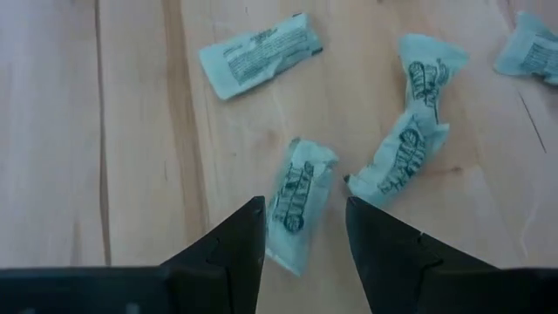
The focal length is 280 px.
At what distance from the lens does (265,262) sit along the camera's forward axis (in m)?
0.120

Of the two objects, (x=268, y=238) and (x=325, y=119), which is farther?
(x=325, y=119)

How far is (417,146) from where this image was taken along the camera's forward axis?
119 mm

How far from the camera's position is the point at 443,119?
0.140 metres

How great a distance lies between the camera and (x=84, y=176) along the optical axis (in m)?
0.128

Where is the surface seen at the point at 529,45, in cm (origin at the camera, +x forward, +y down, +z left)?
(14.1, -5.7, -12.5)

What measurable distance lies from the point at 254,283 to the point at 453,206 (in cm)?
9.9

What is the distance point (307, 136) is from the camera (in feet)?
0.445

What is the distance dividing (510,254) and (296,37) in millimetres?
141

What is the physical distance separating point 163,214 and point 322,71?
0.103m

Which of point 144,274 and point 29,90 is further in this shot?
point 29,90

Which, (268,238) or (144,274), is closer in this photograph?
(144,274)

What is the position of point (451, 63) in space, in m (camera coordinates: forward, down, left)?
(0.132, -0.046, -0.080)

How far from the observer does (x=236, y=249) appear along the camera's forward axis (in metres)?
0.066

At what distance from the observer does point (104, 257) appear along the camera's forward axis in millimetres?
119

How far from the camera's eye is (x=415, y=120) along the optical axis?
119 millimetres

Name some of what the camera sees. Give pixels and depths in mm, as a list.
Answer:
- bench (132, 131): 134 mm
